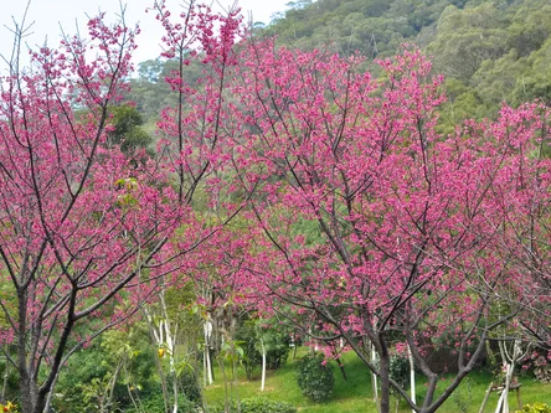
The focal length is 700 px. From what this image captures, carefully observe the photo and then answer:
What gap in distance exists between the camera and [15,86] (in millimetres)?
5788

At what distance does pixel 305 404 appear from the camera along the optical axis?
17.6m

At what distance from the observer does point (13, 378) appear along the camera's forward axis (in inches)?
502

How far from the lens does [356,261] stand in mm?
7551

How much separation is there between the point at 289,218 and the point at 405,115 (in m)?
1.94

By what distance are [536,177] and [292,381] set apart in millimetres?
13512

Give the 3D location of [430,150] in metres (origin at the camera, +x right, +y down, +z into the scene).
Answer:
(1.67, -0.60, 7.57)

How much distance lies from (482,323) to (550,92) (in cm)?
1539

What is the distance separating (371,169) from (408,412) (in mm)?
10318

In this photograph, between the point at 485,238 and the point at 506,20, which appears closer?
the point at 485,238

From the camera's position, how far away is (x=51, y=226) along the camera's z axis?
17.8ft

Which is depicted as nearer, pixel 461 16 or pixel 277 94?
pixel 277 94

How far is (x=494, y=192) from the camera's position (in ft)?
23.2

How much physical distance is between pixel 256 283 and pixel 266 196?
102 cm

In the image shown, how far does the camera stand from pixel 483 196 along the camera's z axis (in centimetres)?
723

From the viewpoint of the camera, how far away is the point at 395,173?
717 centimetres

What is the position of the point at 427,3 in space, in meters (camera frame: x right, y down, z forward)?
(14.82, -19.84, 68.51)

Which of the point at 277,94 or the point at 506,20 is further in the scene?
the point at 506,20

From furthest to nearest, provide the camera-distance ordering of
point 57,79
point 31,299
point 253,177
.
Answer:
point 31,299, point 253,177, point 57,79

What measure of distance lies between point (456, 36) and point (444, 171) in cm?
3404

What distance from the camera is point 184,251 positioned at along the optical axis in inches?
237

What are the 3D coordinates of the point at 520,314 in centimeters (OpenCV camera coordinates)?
(251, 111, 720)

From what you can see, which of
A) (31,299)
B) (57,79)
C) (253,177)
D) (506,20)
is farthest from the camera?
(506,20)
